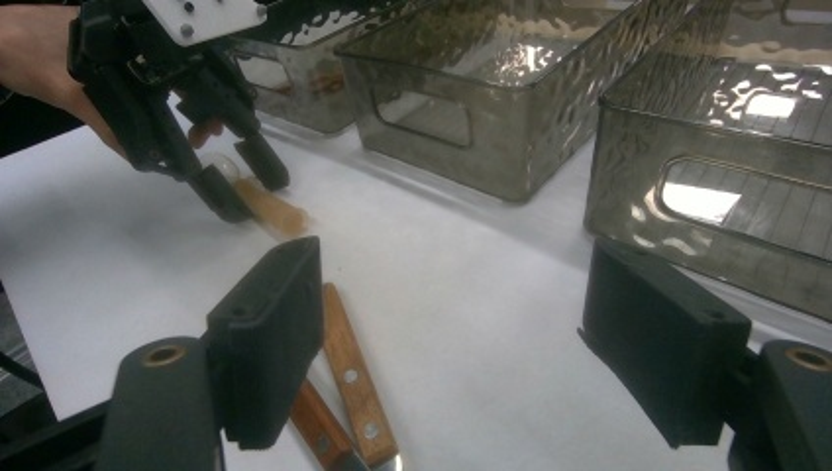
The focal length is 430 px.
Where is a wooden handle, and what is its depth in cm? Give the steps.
Pixel: (365, 413)
Edges: (336, 380), (367, 369)
Size in pixels = sqrt((367 - 336)^2 + (380 - 369)^2) = 33 px
True size: about 1.4 cm
Depth = focal length * true size / size in pixels = 430 * 1.4 / 33 = 18.2 cm
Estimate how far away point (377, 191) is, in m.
0.297
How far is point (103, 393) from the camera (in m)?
0.208
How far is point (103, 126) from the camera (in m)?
0.244
